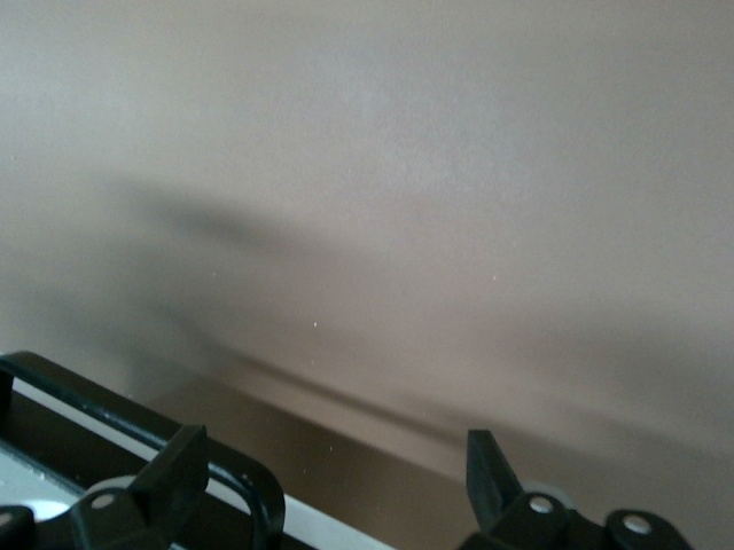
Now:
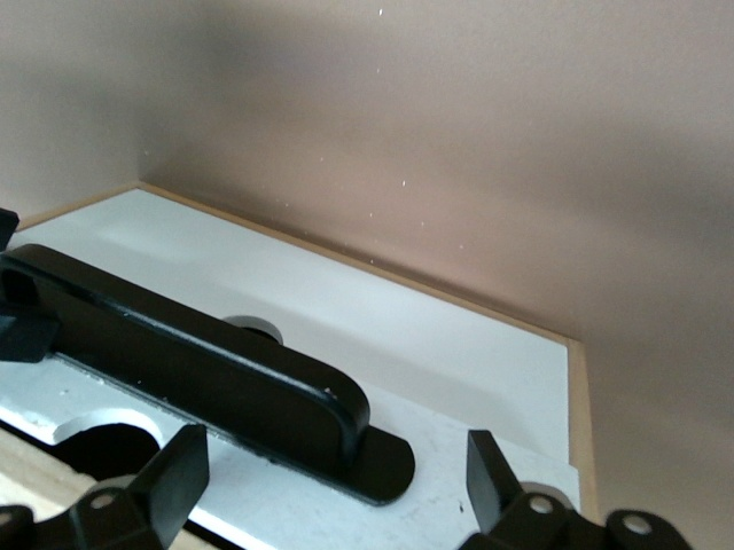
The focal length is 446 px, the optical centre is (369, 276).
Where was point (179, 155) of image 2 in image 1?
[155, 400]
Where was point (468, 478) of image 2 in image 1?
on the gripper
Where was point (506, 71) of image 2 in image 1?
[404, 375]
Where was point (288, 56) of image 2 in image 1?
[249, 342]
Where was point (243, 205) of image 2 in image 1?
hidden
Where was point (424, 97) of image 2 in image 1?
[346, 385]
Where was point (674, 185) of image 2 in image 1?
[538, 475]
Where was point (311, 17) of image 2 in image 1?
[267, 319]
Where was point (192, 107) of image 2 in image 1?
[172, 366]
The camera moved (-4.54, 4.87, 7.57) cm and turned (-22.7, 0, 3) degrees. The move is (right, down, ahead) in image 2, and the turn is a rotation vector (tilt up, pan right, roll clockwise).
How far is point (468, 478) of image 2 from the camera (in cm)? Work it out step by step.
In image 1: it moves with the camera, so can't triangulate
Depth ≈ 14.5 cm
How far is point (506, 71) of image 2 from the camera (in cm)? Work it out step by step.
In image 1: (404, 375)
Lens distortion: small
With the camera's turn undone = (404, 375) rotated by (22.7, 0, -3) degrees = (404, 194)
Shift in y = 194 − 71 = 123 px
Pixels from centre = 194 − 276 = -82 px
Depth = (focal length × move down − pixels from centre × move ahead) ÷ shift = (446 × 4.87 − (-82) × 7.57) ÷ 123 = (2172.02 − (-620.74)) ÷ 123 = 2792.76 ÷ 123 = 22.7 cm
